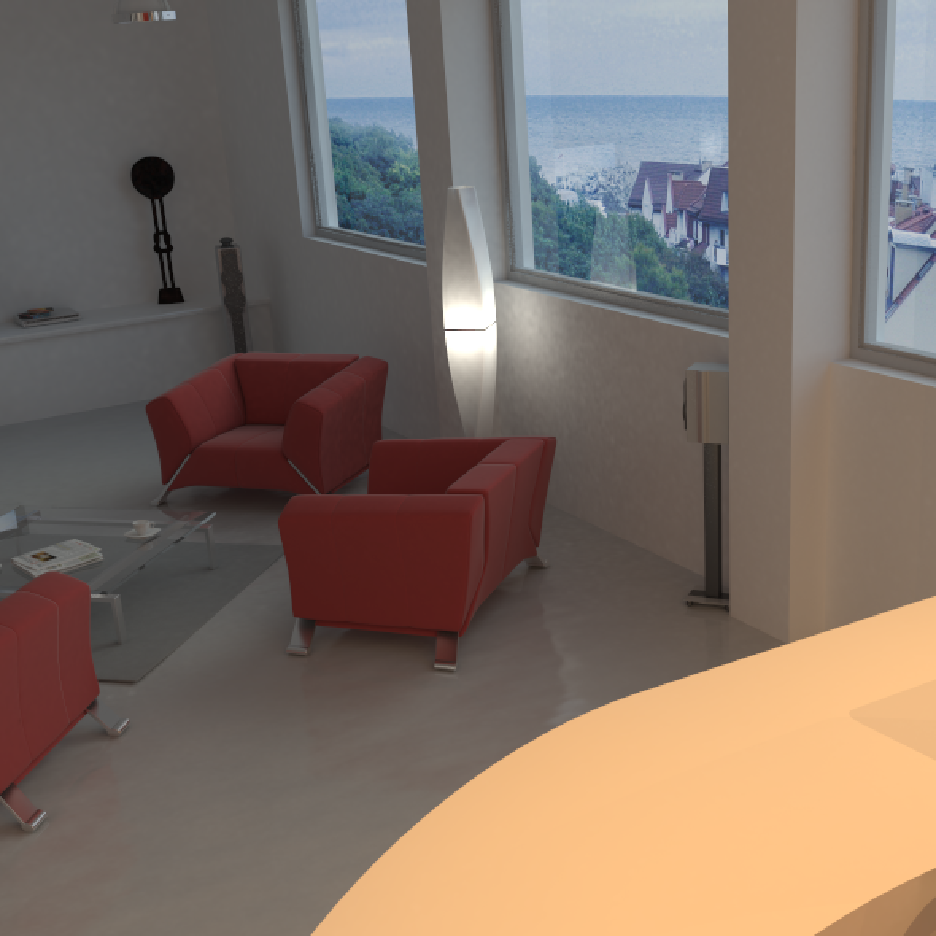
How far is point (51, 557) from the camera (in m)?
6.710
